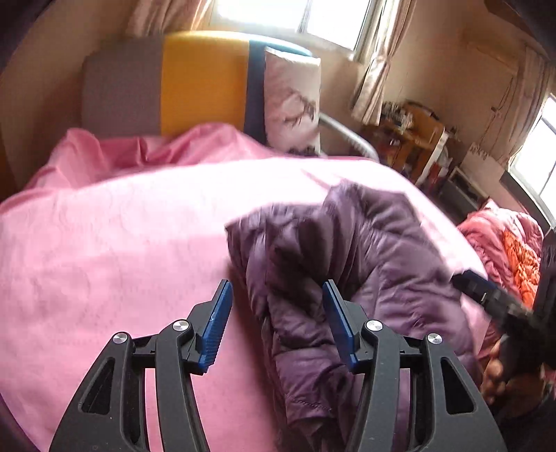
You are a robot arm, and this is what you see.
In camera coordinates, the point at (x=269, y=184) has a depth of 16 in.
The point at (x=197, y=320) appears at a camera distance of 3 in.
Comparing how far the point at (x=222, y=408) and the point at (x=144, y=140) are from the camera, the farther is the point at (x=144, y=140).
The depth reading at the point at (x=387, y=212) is 8 in.
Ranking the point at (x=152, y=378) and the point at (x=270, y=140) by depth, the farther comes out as the point at (x=270, y=140).
